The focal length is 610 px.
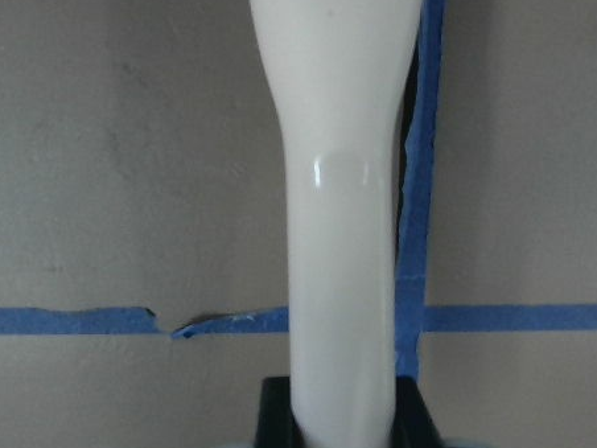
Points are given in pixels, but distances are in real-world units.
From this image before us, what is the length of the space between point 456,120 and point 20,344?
159mm

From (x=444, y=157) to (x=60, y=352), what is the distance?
0.141 m

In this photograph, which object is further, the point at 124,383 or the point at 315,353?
the point at 124,383

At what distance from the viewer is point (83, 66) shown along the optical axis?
175mm

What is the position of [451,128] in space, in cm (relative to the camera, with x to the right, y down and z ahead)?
(4.6, -2.9, 18.4)

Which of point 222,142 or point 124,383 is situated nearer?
point 222,142

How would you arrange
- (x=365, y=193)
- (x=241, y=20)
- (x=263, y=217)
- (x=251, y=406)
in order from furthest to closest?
(x=251, y=406) → (x=263, y=217) → (x=241, y=20) → (x=365, y=193)

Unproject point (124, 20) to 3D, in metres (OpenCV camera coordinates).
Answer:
(-0.049, -0.058, 0.171)

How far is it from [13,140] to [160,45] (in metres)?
0.053

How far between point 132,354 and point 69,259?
3.9cm

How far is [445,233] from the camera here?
7.71 inches

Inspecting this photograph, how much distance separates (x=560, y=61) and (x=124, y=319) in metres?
0.158

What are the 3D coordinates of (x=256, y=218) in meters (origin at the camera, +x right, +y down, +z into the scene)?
(-0.013, -0.002, 0.193)

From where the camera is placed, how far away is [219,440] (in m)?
0.221

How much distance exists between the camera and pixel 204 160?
0.609 ft

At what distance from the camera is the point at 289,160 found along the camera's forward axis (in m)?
0.131

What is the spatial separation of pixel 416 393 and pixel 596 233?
91 mm

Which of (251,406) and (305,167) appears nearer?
(305,167)

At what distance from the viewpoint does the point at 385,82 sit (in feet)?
0.408

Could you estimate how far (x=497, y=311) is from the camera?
0.206 m

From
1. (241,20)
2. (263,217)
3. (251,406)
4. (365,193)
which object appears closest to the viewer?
(365,193)

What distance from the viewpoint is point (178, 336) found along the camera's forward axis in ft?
0.675

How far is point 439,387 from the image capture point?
0.216m
